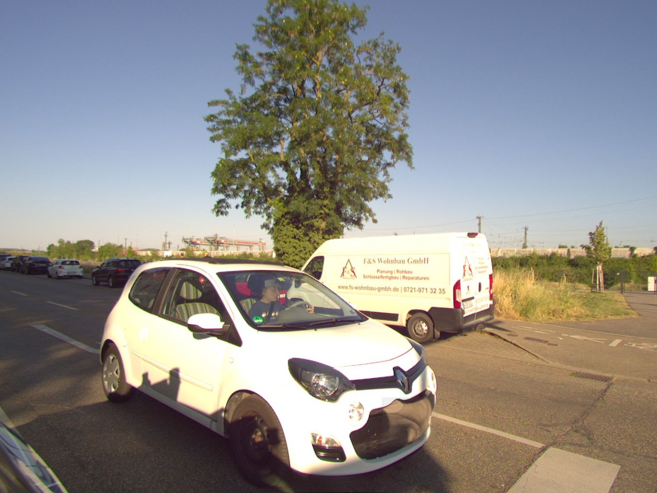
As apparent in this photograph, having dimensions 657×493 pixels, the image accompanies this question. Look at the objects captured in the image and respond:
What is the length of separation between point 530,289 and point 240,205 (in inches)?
663

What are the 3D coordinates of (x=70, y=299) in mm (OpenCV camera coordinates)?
(-9992, 1979, 16329)

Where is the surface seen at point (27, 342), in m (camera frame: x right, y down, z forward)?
(-5.17, 1.60, 7.26)

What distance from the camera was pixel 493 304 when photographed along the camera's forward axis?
32.3 feet

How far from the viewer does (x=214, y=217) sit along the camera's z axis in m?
22.6

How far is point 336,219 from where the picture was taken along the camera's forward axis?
69.6 ft

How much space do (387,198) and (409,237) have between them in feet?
42.1

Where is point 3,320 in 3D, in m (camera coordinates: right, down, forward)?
(-7.49, 1.65, 9.74)

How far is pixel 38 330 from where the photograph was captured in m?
8.55

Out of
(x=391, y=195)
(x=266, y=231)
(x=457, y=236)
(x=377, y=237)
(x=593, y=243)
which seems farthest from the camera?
(x=593, y=243)

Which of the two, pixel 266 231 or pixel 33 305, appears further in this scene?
pixel 266 231

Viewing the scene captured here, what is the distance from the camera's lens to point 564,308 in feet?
43.7

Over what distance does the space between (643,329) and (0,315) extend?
1685 centimetres

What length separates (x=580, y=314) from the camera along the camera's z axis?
46.1 ft

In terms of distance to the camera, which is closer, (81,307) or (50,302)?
(81,307)

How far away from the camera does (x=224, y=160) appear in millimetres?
20658

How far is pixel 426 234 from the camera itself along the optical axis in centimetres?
918

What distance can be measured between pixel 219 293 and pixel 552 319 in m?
11.3

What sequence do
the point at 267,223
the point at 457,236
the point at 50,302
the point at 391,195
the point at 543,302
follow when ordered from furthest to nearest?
the point at 267,223 → the point at 391,195 → the point at 50,302 → the point at 543,302 → the point at 457,236

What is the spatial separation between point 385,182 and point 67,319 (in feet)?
61.6

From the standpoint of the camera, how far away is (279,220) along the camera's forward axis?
2237 centimetres

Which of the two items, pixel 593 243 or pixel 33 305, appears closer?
pixel 33 305

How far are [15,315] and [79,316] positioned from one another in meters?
1.48
